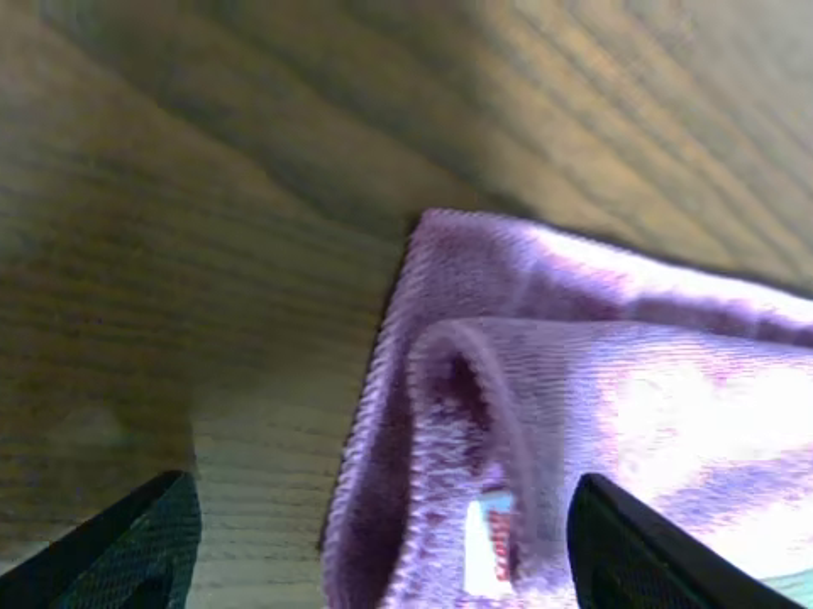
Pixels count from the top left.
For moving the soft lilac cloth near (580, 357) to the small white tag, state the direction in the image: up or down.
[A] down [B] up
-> A
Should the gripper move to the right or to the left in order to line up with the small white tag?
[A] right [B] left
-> A
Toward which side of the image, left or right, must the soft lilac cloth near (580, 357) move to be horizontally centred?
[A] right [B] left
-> B
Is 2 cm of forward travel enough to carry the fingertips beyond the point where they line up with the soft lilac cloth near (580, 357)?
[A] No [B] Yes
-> A
